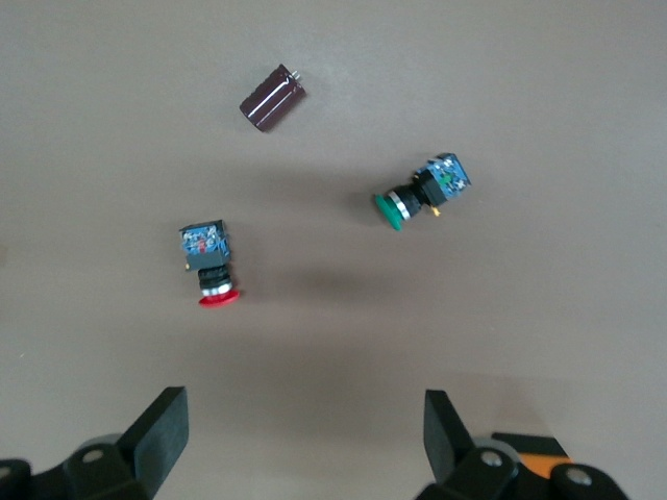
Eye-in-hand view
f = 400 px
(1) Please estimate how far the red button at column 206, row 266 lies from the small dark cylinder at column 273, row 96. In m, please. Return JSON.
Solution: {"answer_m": 0.161}
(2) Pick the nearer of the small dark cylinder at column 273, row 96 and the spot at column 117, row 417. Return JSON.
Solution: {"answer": "small dark cylinder at column 273, row 96"}
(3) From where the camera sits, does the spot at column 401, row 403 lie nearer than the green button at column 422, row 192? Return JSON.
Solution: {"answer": false}
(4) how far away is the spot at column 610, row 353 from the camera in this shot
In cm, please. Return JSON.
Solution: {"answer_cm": 42.8}
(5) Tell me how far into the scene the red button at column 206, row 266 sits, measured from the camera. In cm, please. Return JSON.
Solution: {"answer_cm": 37.0}
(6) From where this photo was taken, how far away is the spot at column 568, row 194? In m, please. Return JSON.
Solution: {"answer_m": 0.379}
